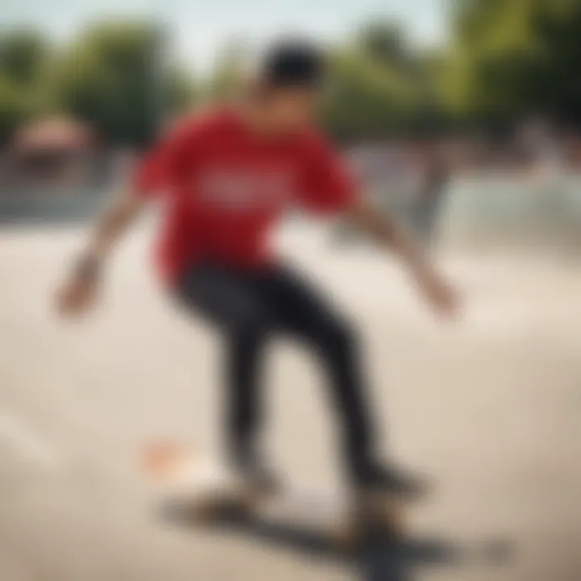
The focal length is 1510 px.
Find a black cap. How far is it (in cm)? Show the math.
Location: (294, 64)
Opposite edges: (261, 67), (324, 64)
Size in pixels = √((324 − 261)² + (67 − 64)²) = 63 px
Real size ≈ 19.1 cm
Distance from the camera = focal length × real size ÷ size in pixels = 1510 × 19.1 ÷ 63 = 457.8 cm
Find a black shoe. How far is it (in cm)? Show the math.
Location: (390, 481)
Opposite edges: (355, 474), (427, 489)
Size in pixels = √((427 − 355)² + (489 − 474)²) = 74 px
Real size ≈ 22.8 cm
Distance from the camera = focal length × real size ÷ size in pixels = 1510 × 22.8 ÷ 74 = 465.2 cm
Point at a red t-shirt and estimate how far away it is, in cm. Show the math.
Location: (235, 188)
Opposite edges: (140, 194), (344, 165)
Size in pixels = √((344 − 140)² + (194 − 165)²) = 206 px
Real size ≈ 62.2 cm
Distance from the camera = focal length × real size ÷ size in pixels = 1510 × 62.2 ÷ 206 = 455.9 cm
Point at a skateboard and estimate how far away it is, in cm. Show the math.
Location: (275, 511)
Opposite edges: (144, 474), (403, 530)
Size in pixels = √((403 − 144)² + (530 − 474)²) = 265 px
Real size ≈ 82.7 cm
Distance from the camera = focal length × real size ÷ size in pixels = 1510 × 82.7 ÷ 265 = 471.2 cm
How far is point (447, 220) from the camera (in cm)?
474.9
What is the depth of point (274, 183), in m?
4.531
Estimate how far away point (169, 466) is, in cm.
464.3
